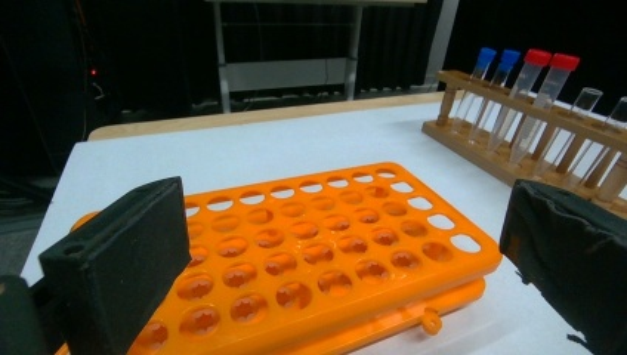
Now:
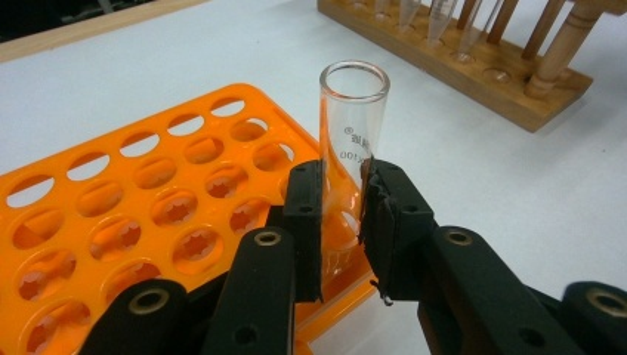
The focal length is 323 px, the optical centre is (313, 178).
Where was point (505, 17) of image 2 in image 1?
[569, 157]
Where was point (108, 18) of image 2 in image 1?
[268, 112]
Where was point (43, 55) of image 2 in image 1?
[236, 127]
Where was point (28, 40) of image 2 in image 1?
[218, 117]
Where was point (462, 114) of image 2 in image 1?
hidden
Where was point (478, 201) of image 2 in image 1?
hidden
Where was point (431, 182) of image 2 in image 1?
hidden
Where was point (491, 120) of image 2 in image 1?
hidden
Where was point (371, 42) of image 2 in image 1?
[463, 158]
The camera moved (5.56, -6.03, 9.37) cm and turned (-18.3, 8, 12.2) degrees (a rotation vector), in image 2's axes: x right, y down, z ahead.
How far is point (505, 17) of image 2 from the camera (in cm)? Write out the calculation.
In image 1: (569, 157)
Lens distortion: small
Corrected for the turn = (569, 157) rotated by (18.3, -8, -12.2) degrees = (502, 4)
Parallax in y = 4 - 17 = -13 px
Pixels from centre = 4 - 178 = -174 px
Depth = (focal length * move down - pixels from centre * move ahead) / parallax = (323 * (-6.03) - (-174) * 9.37) / (-13) = (-1947.69 - (-1630.38)) / (-13) = -317.31 / (-13) = 24.4 cm
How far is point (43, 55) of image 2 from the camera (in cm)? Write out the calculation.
In image 1: (236, 127)
Lens distortion: small
Corrected for the turn = (236, 127) rotated by (18.3, -8, -12.2) degrees = (153, 33)
Parallax in x = 153 - 43 = 110 px
Pixels from centre = 153 - 313 = -160 px
Depth = (focal length * move right - pixels from centre * move ahead) / parallax = (323 * 5.56 - (-160) * 9.37) / 110 = (1795.88 - (-1499.2)) / 110 = 3295.08 / 110 = 30.0 cm
